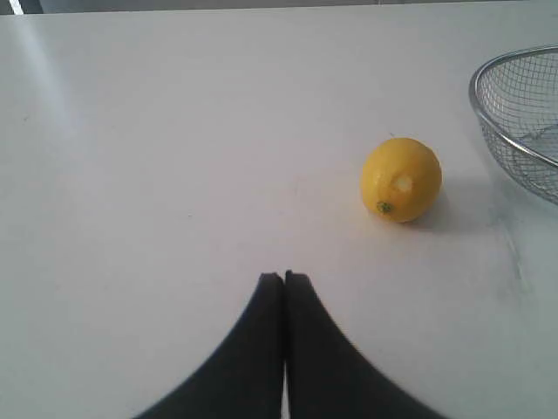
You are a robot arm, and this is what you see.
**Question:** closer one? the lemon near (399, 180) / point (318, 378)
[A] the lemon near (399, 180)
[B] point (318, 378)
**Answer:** B

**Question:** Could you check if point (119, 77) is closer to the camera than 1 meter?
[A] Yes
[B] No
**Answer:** A

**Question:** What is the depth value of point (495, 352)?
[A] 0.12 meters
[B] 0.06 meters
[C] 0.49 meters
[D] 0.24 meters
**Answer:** D

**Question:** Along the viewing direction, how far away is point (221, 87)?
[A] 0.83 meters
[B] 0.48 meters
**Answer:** B

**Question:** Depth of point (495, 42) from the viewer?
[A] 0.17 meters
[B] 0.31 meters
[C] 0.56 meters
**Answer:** C

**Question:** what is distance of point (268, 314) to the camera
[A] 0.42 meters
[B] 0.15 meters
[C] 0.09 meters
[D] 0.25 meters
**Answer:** C

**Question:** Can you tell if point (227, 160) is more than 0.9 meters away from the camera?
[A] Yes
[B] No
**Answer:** B

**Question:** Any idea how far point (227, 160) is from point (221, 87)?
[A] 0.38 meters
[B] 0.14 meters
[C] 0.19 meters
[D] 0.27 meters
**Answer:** B

